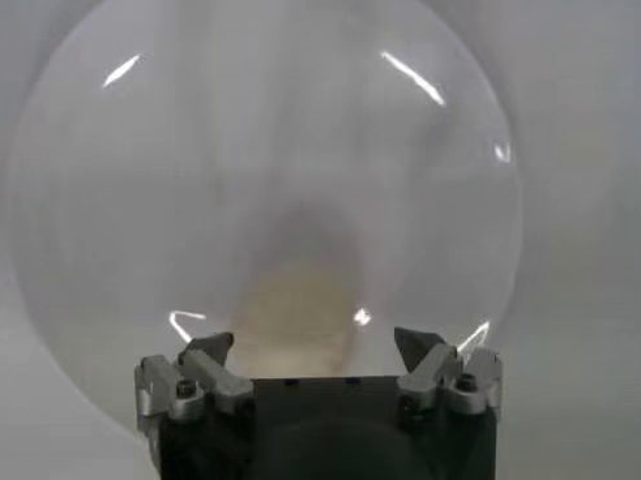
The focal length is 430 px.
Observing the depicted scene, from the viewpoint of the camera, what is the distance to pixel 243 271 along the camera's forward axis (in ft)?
0.929

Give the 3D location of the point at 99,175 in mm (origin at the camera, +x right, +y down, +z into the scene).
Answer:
(-140, -41, 266)

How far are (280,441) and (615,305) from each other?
0.291 metres

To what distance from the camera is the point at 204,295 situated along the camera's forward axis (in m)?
0.280

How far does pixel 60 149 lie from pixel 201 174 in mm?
85

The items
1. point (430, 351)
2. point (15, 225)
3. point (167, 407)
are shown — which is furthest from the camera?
point (15, 225)

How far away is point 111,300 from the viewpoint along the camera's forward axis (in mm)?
271

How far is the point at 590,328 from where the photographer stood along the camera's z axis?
12.32 inches

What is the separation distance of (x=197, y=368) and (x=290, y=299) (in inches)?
4.99

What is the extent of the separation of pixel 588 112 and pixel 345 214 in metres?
0.187

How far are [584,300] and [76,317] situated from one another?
0.346m

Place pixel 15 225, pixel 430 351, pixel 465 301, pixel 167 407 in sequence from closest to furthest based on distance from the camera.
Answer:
pixel 167 407 < pixel 430 351 < pixel 15 225 < pixel 465 301

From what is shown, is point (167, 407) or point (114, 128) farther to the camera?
point (114, 128)

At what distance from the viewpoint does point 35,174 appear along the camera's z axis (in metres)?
0.251

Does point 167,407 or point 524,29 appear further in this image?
point 524,29

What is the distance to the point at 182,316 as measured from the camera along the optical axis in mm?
279

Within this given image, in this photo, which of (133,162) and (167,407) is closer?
(167,407)

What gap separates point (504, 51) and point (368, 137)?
11.4 cm

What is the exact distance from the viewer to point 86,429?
0.905 ft

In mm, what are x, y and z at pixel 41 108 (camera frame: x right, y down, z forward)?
(-164, -77, 246)

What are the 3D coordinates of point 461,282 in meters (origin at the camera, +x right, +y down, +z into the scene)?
(0.096, 0.029, 0.297)

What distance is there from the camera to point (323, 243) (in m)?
0.289

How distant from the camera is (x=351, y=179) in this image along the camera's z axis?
0.291 meters
